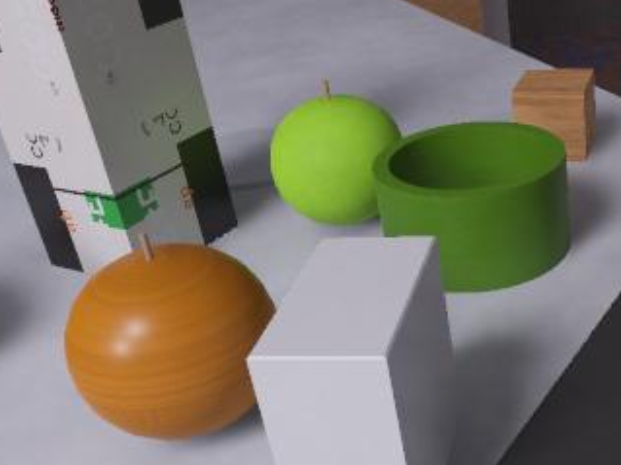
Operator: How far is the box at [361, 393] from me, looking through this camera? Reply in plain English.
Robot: Around 26.4 centimeters.
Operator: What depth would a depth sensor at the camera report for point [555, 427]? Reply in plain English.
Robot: Around 31.5 centimeters.
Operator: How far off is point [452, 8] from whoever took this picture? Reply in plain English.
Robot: Looks like 234.9 centimeters.
